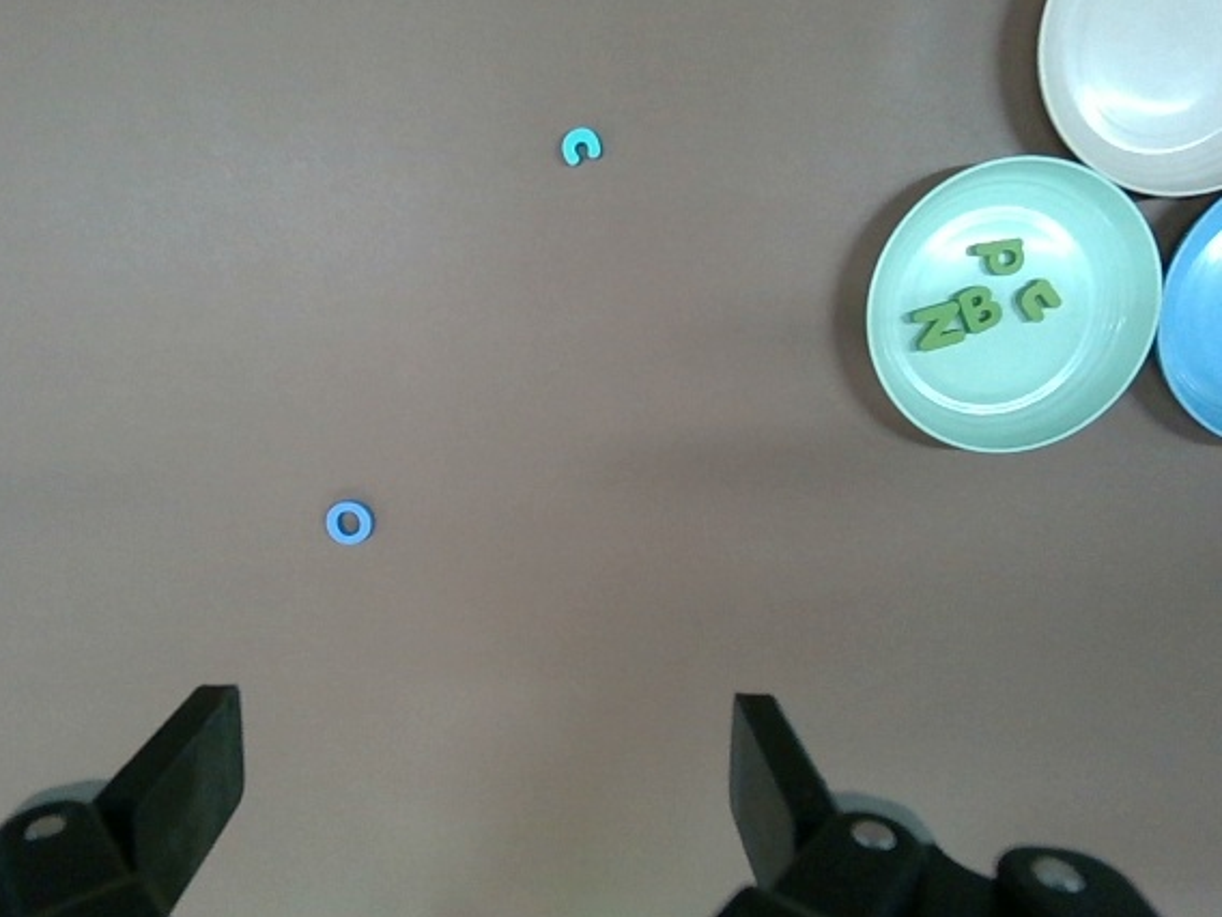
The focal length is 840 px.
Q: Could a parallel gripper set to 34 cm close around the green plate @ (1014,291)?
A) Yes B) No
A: A
